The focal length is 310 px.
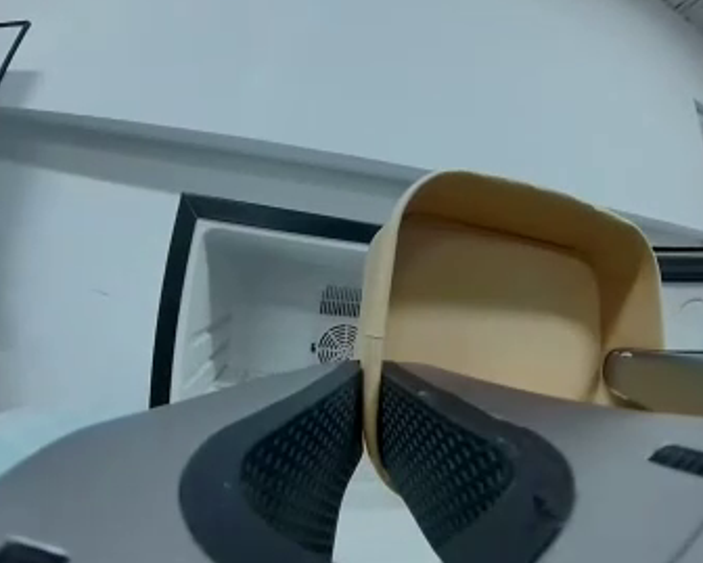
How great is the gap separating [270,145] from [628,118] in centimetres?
140.1

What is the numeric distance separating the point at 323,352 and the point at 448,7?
116.3 centimetres

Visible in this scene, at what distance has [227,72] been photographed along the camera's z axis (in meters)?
0.74

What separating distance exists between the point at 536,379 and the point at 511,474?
0.12 meters

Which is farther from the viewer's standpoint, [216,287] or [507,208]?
[216,287]

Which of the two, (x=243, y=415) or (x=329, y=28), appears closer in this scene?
(x=243, y=415)

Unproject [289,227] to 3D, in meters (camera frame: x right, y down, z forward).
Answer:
(-0.059, -0.050, 0.295)

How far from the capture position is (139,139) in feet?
2.70

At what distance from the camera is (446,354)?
0.14m

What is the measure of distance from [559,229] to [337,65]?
2.894 feet

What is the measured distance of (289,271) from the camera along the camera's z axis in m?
0.50

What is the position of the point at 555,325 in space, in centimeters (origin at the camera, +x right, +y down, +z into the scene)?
(10.8, 2.8, 15.5)

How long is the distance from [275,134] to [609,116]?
4.118ft

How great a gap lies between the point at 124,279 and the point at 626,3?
259.7cm

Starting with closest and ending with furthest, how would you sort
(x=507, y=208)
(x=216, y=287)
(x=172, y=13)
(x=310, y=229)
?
(x=507, y=208)
(x=310, y=229)
(x=216, y=287)
(x=172, y=13)

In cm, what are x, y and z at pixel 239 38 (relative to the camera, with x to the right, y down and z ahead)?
(-35.5, -70.2, 73.9)

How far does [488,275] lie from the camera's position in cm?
14.8

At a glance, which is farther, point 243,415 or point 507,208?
point 507,208

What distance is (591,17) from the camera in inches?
34.31

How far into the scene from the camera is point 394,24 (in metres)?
0.79

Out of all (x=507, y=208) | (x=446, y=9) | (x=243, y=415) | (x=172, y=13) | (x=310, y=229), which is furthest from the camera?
(x=446, y=9)

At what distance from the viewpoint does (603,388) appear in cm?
16.1

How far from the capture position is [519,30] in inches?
32.87
